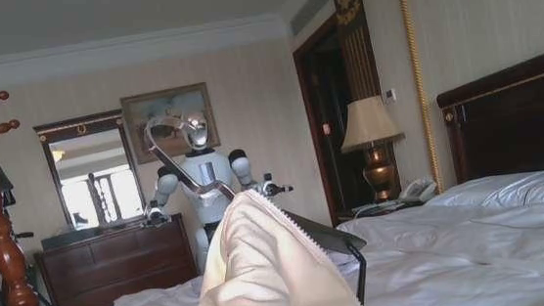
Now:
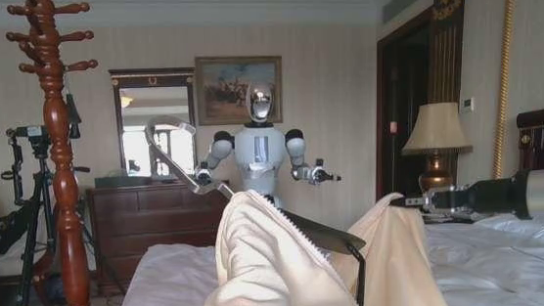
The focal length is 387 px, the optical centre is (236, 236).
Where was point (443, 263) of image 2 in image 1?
[412, 249]
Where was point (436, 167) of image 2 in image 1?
[376, 158]
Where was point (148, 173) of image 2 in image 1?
[96, 223]
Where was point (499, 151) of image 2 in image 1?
[428, 132]
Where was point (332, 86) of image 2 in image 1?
[260, 102]
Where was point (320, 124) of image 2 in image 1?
[257, 140]
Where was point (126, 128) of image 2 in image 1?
[64, 182]
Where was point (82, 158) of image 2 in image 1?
[23, 223]
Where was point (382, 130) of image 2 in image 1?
[316, 134]
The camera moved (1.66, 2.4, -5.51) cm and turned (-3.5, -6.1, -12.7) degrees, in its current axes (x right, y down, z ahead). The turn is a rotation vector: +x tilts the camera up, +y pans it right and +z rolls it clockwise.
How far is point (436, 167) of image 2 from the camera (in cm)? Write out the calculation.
In image 1: (376, 158)
Lens distortion: small
Corrected for the turn = (376, 158) rotated by (3.5, 6.1, 12.7) degrees = (444, 168)
Parallax in x = 444 - 436 = 8 px, too small to triangulate
Estimated depth ~ 259.3 cm
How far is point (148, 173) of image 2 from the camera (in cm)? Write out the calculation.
In image 1: (96, 223)
Lens distortion: small
Corrected for the turn = (96, 223) rotated by (3.5, 6.1, 12.7) degrees = (149, 175)
Parallax in y = 175 - 173 = 2 px, too small to triangulate
Estimated depth ~ 356.1 cm
